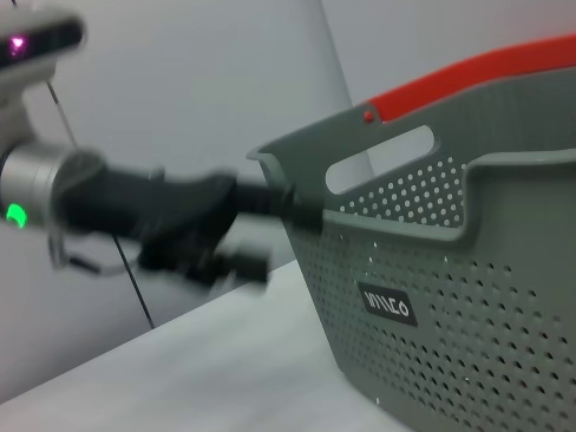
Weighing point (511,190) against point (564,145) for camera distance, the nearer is point (511,190).
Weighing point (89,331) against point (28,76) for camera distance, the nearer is point (28,76).
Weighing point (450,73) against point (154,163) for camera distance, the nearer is point (450,73).
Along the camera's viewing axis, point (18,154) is 0.453 m out.
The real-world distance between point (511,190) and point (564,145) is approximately 0.329 m.
